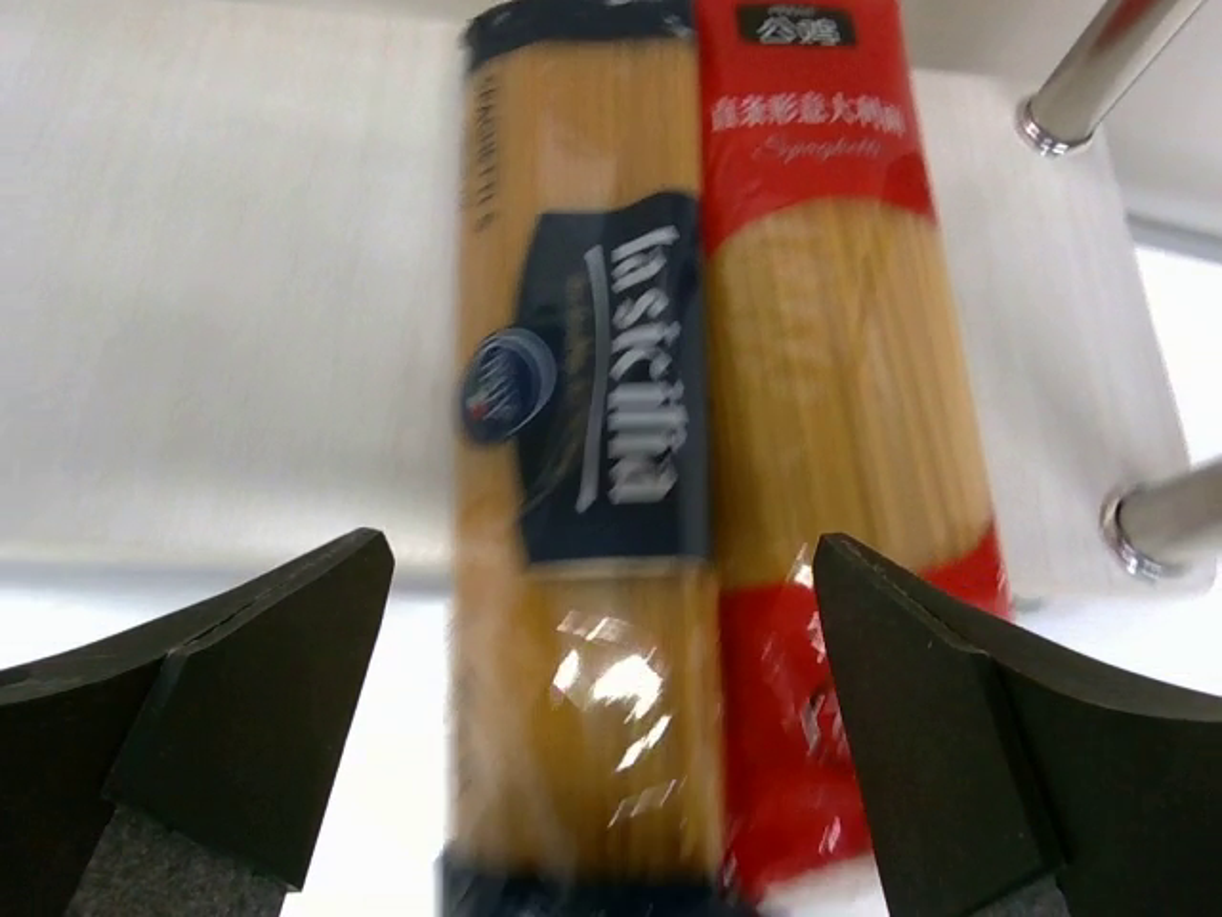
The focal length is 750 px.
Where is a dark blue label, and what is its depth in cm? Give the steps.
Pixel: (600, 419)
Edge pixels: (465, 383), (704, 374)
Size in pixels = √((704 − 465)² + (383 − 374)²) = 239 px
Real size ≈ 6.2 cm
Distance = focal length × real size ÷ size in pixels = 750 × 6.2 ÷ 239 = 19.5 cm
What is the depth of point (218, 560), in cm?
19.5
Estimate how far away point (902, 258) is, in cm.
21.8
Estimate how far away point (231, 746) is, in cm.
9.3
